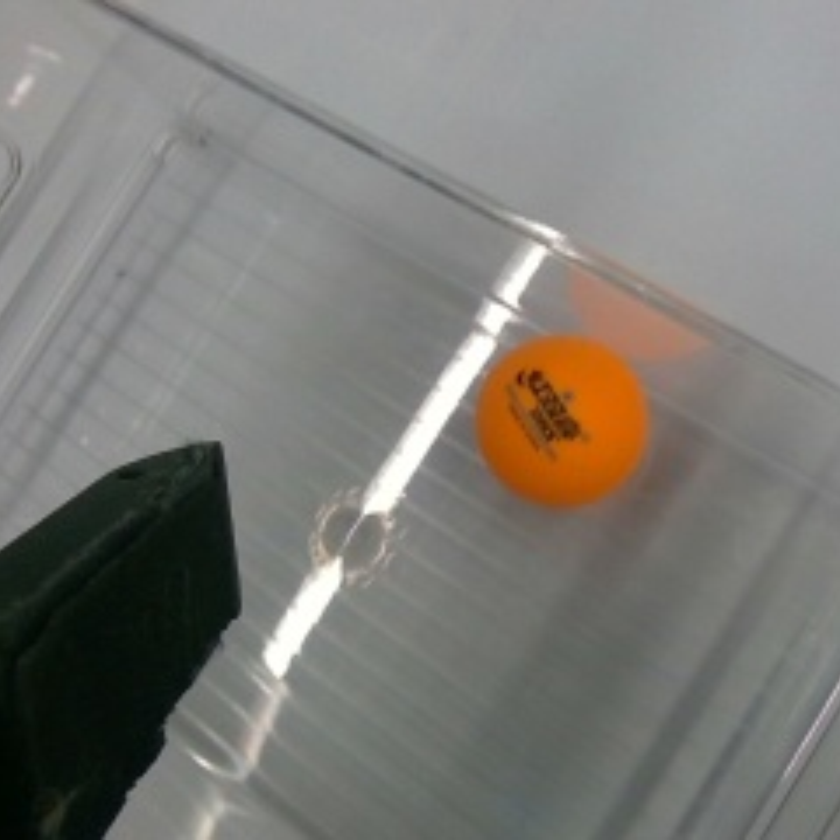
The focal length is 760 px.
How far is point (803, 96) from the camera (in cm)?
20.4
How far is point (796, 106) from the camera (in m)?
0.204
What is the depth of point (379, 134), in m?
0.228
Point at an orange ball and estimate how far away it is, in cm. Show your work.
Position in the image: (561, 400)
Edge pixels: (477, 421), (645, 421)
Size in the image = 645 - 477 = 168 px
True size ≈ 3.8 cm
Depth = focal length * true size / size in the image = 760 * 3.8 / 168 = 17.2 cm
